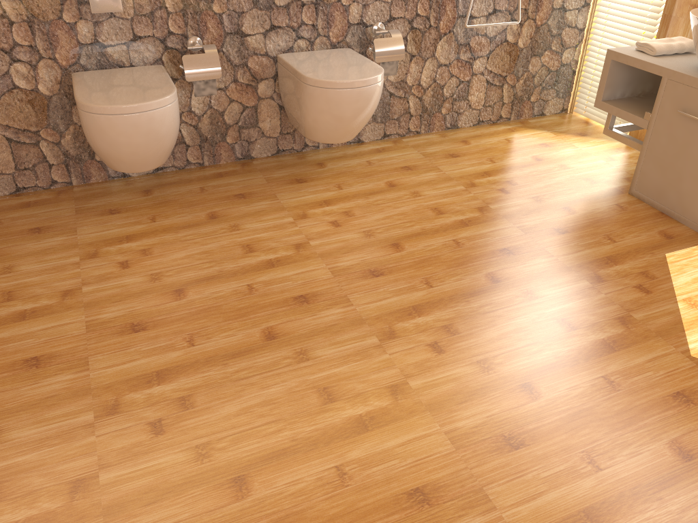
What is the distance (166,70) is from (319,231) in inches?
39.4

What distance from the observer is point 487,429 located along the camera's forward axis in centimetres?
158

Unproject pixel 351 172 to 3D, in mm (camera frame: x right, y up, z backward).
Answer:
(12, 430, -2922)

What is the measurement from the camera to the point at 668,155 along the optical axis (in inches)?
99.6

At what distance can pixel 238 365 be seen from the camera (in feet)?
5.83

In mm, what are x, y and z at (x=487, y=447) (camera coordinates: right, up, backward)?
(352, -473, -1534)

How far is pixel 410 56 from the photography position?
306cm

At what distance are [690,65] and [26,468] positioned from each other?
9.01 feet

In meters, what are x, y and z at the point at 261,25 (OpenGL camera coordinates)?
(-0.39, 1.05, -2.70)

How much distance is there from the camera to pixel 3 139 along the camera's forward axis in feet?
8.28

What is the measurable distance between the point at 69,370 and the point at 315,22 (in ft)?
6.14

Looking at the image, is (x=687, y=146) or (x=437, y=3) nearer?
(x=687, y=146)

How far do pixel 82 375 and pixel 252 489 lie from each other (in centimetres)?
66

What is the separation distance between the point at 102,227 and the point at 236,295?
2.50 ft

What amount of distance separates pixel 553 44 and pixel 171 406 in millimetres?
2862

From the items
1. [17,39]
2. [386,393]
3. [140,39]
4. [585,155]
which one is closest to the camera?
[386,393]

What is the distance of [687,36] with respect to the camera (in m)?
2.88

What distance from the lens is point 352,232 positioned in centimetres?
244

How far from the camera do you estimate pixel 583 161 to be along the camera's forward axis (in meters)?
3.08

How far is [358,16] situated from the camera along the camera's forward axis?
2849 millimetres

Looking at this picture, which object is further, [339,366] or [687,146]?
[687,146]

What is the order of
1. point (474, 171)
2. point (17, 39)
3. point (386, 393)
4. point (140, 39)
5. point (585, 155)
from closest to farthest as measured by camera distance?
point (386, 393) < point (17, 39) < point (140, 39) < point (474, 171) < point (585, 155)
